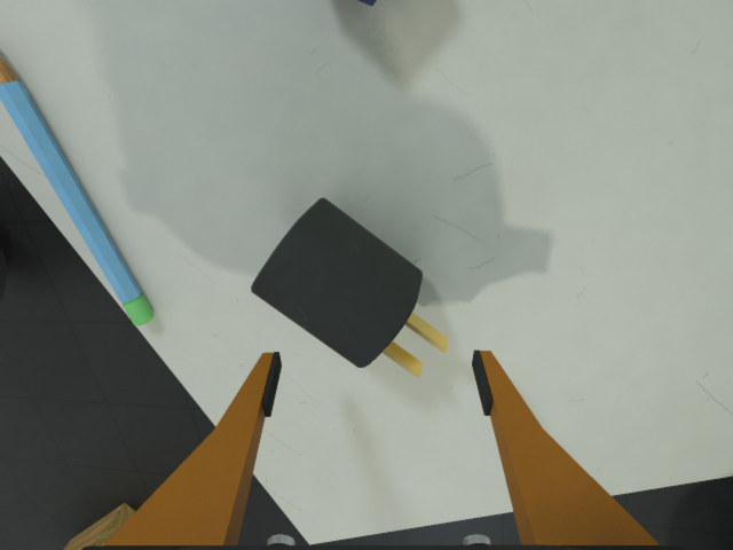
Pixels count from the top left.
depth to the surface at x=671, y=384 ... 6.0 in
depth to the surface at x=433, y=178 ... 5.5 in
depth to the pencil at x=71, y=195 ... 6.4 in
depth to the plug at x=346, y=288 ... 4.7 in
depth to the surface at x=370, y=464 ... 7.9 in
